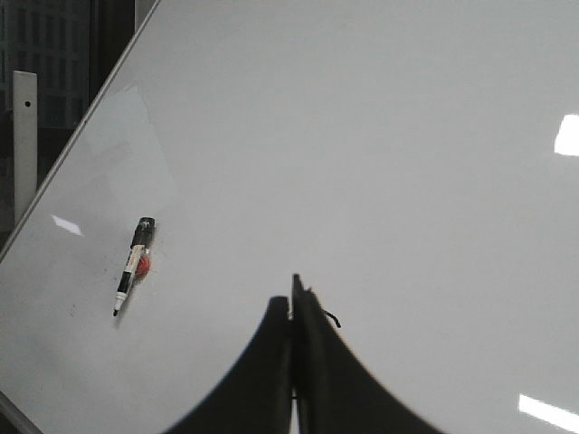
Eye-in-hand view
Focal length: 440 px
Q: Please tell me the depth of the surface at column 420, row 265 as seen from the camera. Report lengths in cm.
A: ~44.0 cm
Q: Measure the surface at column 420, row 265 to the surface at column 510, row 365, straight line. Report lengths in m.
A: ~0.114 m
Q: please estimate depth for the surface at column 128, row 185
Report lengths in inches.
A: ~28.9 in
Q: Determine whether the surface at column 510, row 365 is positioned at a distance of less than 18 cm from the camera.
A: no
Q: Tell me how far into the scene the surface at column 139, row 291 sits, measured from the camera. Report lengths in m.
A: ~0.618 m
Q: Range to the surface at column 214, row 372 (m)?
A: ~0.506 m
